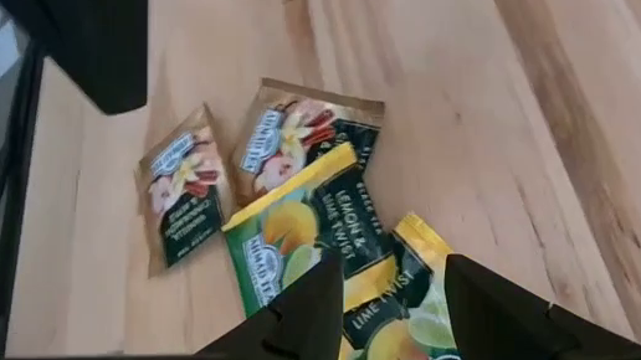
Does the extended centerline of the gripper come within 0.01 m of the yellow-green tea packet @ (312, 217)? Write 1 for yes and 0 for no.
0

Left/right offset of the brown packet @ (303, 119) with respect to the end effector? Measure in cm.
left 3.9 cm

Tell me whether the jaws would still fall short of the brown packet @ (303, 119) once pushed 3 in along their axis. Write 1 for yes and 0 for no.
1

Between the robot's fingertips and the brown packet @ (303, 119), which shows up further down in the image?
the robot's fingertips

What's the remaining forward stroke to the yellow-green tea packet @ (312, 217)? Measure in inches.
2.5 in

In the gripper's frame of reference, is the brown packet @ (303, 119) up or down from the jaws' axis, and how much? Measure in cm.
up 2.4 cm

